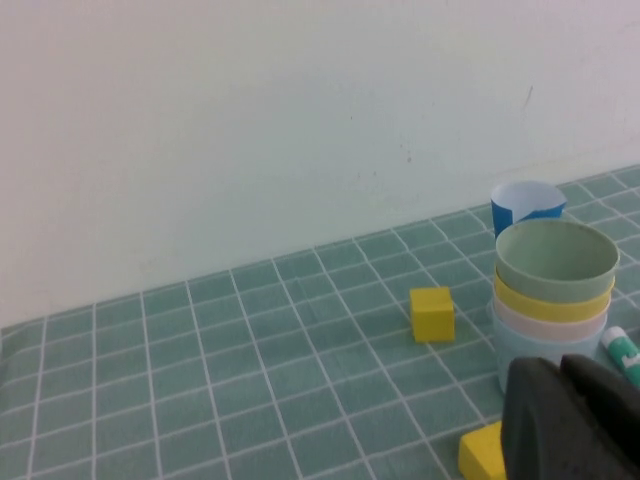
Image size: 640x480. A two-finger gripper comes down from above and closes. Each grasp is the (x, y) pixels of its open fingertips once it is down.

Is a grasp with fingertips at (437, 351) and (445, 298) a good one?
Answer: Yes

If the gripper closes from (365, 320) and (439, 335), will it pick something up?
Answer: No

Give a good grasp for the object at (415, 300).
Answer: [[400, 324], [462, 321]]

